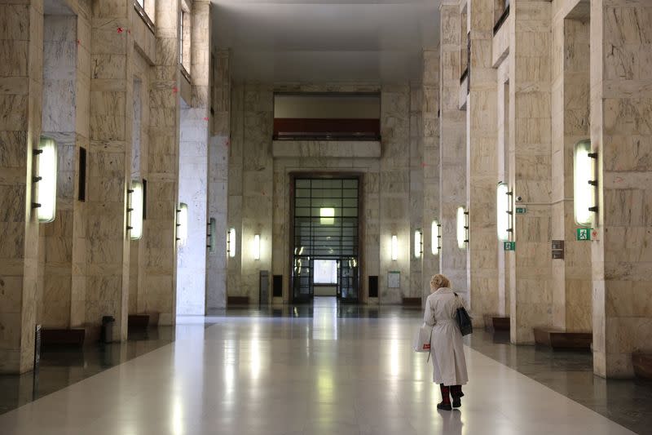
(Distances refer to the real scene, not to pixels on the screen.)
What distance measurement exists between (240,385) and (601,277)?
5.27 m

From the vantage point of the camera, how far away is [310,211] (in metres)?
38.5

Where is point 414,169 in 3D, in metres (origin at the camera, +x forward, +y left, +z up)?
(36.25, -3.91, 2.13)

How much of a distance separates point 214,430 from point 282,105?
34663mm

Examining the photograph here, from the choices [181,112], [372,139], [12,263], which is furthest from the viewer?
[372,139]

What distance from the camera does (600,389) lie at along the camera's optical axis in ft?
33.5

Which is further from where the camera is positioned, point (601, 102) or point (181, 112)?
point (181, 112)

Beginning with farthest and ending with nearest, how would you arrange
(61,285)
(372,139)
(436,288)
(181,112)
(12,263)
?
(372,139)
(181,112)
(61,285)
(12,263)
(436,288)

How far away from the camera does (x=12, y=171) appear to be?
1134 centimetres

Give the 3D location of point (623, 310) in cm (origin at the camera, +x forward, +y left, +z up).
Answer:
(1142, -415, -130)

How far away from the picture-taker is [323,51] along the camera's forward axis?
104 ft

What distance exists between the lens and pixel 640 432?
7.43m

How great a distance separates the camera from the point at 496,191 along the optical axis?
20812mm

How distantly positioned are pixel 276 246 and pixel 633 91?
25818 mm

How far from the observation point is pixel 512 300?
1675 centimetres

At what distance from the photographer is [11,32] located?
459 inches

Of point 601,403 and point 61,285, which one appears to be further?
point 61,285

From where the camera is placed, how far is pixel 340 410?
8594 millimetres

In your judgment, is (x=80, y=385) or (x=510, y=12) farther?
(x=510, y=12)

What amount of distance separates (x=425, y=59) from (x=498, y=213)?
554 inches

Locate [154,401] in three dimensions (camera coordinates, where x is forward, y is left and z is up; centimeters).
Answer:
(904, 189, -203)

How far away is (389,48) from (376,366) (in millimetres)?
20516

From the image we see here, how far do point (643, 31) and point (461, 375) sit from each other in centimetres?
603
